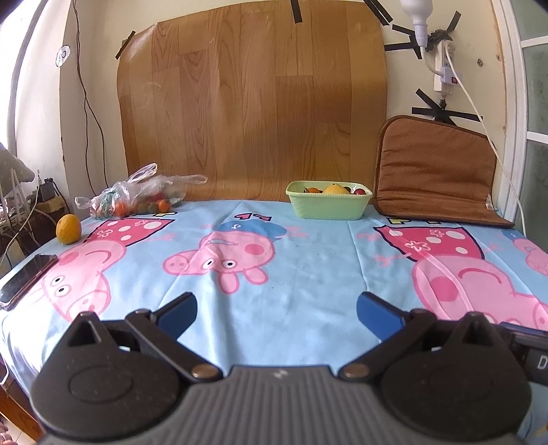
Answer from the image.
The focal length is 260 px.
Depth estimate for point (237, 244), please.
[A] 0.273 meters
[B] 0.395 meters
B
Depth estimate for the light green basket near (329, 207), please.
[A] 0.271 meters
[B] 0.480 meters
B
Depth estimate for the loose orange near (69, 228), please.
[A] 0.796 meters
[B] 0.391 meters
B
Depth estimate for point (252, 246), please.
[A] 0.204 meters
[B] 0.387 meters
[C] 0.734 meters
B
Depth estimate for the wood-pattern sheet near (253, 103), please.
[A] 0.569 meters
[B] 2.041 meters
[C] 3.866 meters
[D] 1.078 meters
A
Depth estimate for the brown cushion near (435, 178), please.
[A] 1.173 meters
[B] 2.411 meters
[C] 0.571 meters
C
